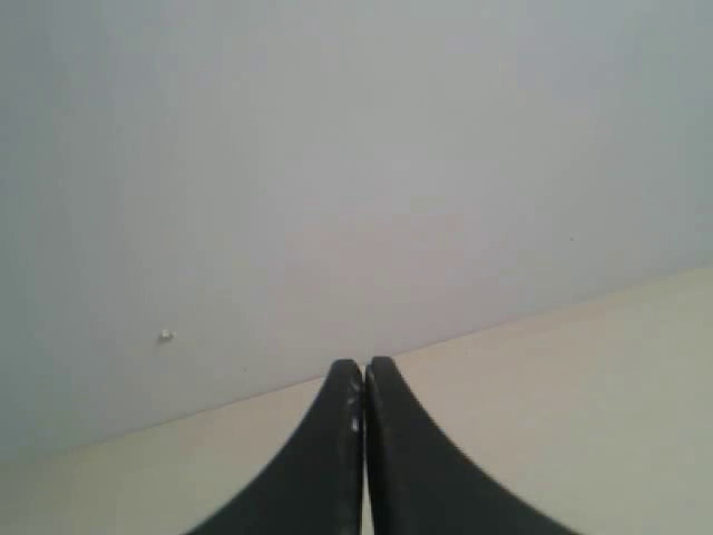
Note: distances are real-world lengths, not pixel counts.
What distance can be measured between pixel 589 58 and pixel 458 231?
23.0cm

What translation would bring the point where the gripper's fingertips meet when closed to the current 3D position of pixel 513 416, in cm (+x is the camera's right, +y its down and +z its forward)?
(14.5, 12.3, 39.2)

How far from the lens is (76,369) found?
2.659 feet

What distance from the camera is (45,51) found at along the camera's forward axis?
0.662 meters

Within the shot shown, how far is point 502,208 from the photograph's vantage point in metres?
0.645

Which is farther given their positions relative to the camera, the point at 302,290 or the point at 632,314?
the point at 302,290

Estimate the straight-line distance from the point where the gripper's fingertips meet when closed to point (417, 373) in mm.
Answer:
549

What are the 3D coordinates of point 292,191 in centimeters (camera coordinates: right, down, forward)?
(-7.6, -6.8, 67.4)

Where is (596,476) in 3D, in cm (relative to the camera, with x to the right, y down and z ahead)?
(18.0, 17.1, 41.2)

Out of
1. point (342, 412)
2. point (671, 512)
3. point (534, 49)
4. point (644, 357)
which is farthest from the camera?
point (534, 49)

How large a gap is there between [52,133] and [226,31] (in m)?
0.264

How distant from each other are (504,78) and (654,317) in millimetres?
298

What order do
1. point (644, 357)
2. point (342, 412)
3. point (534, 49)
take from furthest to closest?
point (534, 49), point (644, 357), point (342, 412)

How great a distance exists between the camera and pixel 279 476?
0.075 metres

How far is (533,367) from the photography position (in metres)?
0.576

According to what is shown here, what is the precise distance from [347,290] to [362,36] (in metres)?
0.305

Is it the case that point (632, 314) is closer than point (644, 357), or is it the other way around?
point (644, 357)

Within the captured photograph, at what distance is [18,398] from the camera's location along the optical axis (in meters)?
0.844

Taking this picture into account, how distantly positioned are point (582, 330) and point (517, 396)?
128mm

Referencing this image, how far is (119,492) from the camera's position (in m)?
0.652

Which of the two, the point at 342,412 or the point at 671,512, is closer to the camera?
the point at 342,412

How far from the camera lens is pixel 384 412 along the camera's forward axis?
93 mm

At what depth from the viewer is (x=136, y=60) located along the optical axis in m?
0.650

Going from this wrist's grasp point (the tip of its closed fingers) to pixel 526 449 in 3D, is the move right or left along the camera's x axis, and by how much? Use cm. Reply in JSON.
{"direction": "right", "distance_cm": 14.3}

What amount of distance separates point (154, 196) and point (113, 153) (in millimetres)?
72

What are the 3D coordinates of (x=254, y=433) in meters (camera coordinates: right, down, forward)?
(-0.121, 0.225, 0.667)

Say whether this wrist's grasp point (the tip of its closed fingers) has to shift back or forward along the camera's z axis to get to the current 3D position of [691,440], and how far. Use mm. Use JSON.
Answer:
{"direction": "forward", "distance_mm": 289}
